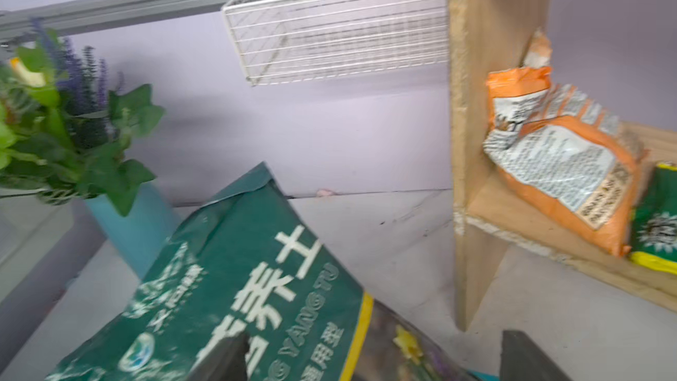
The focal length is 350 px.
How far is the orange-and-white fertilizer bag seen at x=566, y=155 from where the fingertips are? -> 0.260 meters.
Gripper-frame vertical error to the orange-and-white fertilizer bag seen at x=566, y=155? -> 0.042 meters down.
